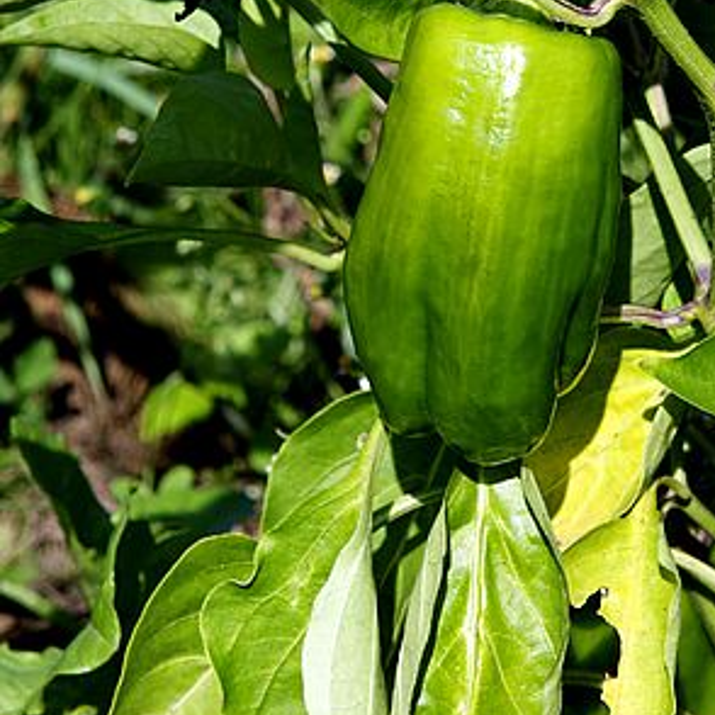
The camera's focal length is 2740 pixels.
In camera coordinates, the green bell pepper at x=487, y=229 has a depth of 62.6 cm.
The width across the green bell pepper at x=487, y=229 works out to 5.9 cm.
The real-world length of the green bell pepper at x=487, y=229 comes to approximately 9.9 cm.
